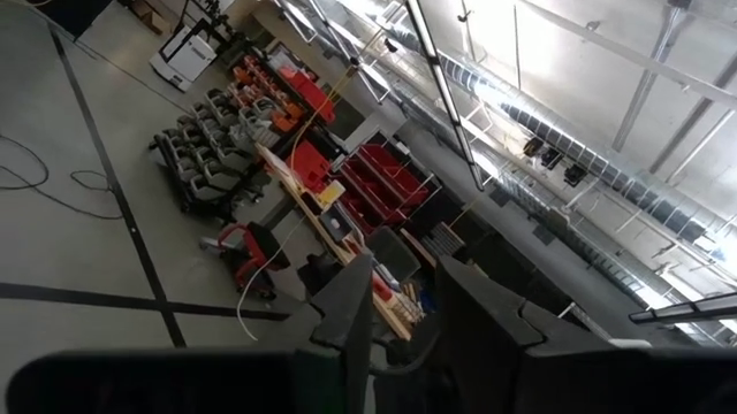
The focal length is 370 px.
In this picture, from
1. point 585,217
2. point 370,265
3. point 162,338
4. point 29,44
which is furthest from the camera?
point 585,217

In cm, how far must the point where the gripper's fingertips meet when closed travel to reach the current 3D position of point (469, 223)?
465.2

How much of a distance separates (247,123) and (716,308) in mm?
3566

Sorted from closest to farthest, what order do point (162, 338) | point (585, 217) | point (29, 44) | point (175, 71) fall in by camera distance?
point (162, 338) < point (29, 44) < point (585, 217) < point (175, 71)

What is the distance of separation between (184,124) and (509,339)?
136.10 inches

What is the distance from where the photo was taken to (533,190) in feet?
13.82

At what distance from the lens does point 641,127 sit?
115.12 inches

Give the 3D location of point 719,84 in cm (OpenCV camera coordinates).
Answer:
(206.7, -74.9, 219.3)

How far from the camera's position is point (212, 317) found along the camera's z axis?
82.82 inches

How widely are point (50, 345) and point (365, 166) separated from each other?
4.06 metres

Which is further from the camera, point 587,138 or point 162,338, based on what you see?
point 587,138

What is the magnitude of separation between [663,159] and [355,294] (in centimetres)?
372.9

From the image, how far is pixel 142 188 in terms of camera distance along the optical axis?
99.42 inches

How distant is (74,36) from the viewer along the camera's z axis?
3451 mm

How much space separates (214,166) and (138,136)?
0.93 m

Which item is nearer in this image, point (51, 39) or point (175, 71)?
point (51, 39)

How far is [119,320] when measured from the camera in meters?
1.59

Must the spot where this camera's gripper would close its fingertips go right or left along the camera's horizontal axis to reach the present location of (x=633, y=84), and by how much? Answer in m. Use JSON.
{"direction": "right", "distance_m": 1.911}

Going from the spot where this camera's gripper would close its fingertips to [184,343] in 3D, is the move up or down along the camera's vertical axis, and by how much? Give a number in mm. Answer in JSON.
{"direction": "down", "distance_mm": 624}

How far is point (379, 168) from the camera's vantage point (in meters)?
4.99

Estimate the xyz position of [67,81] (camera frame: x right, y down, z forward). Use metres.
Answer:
(-2.307, -0.985, 2.801)

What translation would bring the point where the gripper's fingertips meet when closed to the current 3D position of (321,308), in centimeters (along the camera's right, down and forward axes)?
(-2.0, 0.0, -3.7)

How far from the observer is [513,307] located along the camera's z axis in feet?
0.23

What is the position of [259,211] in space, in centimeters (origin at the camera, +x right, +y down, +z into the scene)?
(-104.5, 0.5, 350.2)

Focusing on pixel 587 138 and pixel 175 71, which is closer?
pixel 587 138

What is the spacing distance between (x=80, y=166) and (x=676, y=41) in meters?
3.64

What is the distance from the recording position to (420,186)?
479.9cm
